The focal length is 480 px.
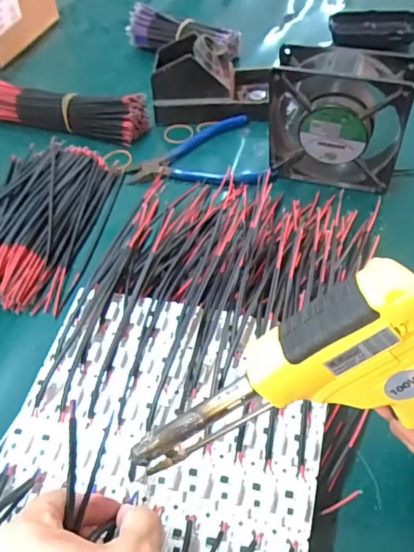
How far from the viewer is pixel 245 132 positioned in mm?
552

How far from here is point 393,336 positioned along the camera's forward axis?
191 millimetres

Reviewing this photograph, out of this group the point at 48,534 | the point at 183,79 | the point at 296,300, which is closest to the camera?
the point at 48,534

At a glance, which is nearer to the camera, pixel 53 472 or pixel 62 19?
pixel 53 472

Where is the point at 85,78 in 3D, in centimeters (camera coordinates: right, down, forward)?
(-16.4, -26.4, 67.4)

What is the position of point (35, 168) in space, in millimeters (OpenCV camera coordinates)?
(-181, -112, 522)

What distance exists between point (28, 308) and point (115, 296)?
100 millimetres

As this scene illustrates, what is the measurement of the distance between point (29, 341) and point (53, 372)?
0.290 ft

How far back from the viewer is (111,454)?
29.2 cm

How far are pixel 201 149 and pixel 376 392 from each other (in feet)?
1.287

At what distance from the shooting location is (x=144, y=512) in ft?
0.763

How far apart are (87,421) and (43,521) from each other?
107mm

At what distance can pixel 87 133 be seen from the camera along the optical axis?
57.0 cm

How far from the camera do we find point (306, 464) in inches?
10.96

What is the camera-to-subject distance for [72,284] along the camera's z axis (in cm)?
43.9

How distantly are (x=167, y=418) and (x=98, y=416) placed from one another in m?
0.045

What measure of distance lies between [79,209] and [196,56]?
207 millimetres

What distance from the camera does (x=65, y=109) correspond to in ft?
1.845

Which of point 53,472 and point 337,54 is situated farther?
point 337,54

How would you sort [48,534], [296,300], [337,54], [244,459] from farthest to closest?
[337,54] > [296,300] > [244,459] > [48,534]

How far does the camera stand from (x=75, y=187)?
0.500 m

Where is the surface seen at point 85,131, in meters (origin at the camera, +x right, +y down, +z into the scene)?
(-0.140, -0.165, 0.569)

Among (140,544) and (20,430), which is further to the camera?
(20,430)
